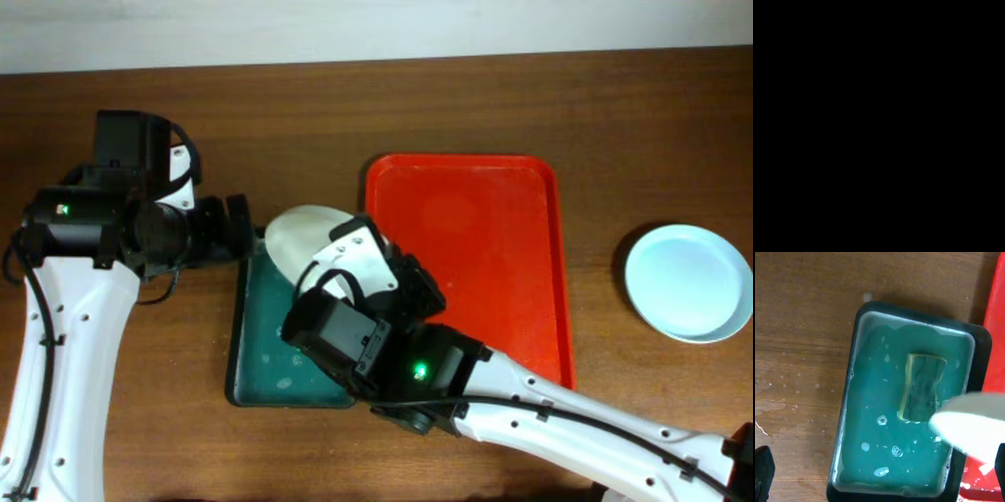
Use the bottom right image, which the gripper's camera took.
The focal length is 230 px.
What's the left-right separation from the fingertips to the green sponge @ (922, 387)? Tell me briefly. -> Maybe 49 mm to the right.
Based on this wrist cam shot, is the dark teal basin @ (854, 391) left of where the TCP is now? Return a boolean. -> true
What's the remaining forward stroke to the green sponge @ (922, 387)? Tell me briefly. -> I'd say 207 mm.
